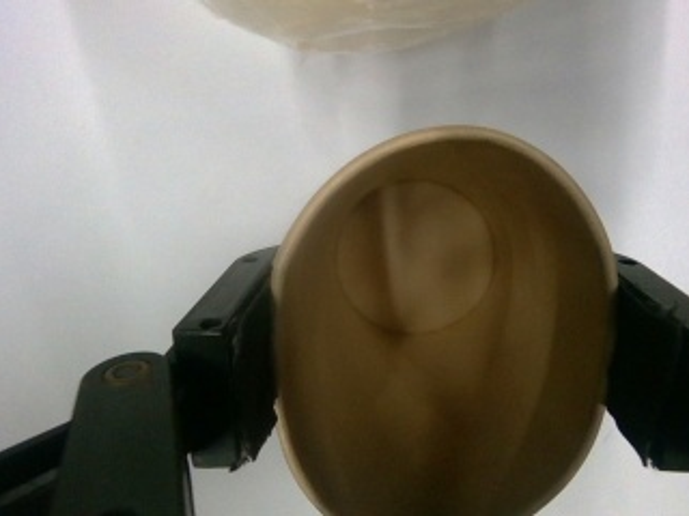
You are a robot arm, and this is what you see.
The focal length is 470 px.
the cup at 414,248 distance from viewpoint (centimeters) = 15.6
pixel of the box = No box in this image.
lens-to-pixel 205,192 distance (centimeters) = 24.8
